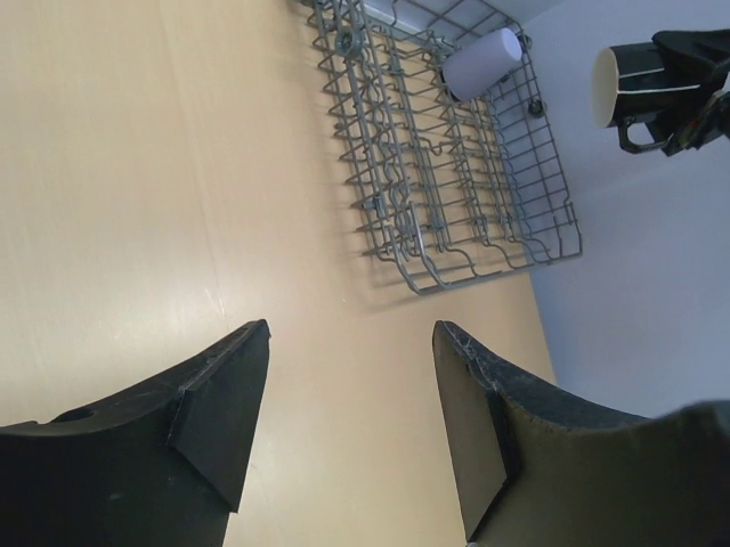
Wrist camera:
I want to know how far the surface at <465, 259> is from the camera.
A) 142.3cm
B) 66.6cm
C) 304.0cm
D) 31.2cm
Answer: B
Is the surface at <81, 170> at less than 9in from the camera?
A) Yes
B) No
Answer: B
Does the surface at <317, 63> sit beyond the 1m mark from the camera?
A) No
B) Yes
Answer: A
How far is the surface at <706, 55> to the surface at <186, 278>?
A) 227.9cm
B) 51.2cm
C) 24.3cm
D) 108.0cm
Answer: B
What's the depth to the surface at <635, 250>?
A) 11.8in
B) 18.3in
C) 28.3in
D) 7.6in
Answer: C
